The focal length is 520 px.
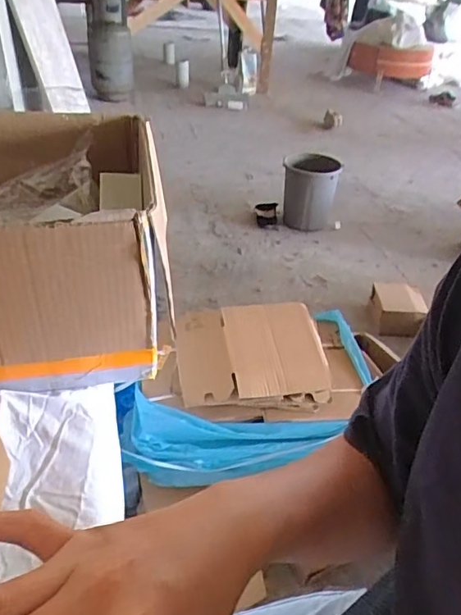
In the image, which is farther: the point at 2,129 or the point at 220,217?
the point at 220,217

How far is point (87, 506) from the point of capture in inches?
19.32

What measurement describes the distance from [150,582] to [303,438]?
2.288ft

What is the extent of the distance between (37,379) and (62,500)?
0.498 feet

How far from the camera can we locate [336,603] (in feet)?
1.660

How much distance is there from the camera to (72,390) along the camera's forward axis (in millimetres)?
607

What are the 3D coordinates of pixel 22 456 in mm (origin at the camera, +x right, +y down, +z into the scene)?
(-210, 150, 521)

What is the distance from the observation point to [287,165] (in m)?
2.403

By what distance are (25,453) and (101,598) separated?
34.7cm

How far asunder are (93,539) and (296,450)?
0.684m

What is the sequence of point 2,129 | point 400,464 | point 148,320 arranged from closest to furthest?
1. point 400,464
2. point 148,320
3. point 2,129

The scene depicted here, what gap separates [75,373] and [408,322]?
1400mm

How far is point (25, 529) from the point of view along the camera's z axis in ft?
0.775

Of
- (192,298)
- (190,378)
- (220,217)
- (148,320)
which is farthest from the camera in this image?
(220,217)

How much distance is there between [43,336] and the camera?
1.784 feet

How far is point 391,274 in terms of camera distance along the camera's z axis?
208.1 centimetres

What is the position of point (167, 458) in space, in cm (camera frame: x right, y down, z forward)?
(-10.9, 26.3, 89.4)

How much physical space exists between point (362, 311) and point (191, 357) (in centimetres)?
108.3

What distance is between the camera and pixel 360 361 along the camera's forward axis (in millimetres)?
1015

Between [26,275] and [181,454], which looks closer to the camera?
[26,275]

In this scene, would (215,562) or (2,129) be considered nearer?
(215,562)

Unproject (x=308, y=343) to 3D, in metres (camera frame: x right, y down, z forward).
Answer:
(0.142, 0.065, 0.944)

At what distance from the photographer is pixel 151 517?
267mm
